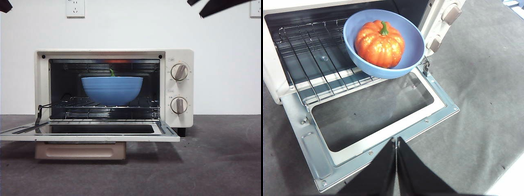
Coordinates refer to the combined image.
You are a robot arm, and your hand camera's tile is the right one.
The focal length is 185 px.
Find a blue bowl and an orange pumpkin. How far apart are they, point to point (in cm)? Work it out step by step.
Blue bowl: at (414, 44), depth ≈ 34.9 cm
Orange pumpkin: at (380, 43), depth ≈ 29.9 cm
Difference across the image ≈ 6.2 cm
Depth difference = 34.9 - 29.9 = 5.0 cm
Straight-line distance = √(difference across the image² + depth difference²) = √(6.2² + 5.0²) = 8.0 cm
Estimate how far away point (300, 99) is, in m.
0.304
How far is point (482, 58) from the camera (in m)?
0.578
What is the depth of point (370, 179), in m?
0.075
